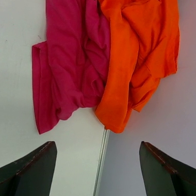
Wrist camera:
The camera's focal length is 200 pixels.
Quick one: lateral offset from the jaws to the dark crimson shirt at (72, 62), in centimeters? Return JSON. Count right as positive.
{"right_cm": -4}
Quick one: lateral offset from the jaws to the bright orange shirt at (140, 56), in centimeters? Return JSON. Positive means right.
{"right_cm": 8}
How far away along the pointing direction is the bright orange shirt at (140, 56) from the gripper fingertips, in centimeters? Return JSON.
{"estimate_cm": 25}
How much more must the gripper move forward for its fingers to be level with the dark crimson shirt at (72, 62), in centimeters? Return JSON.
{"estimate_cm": 22}
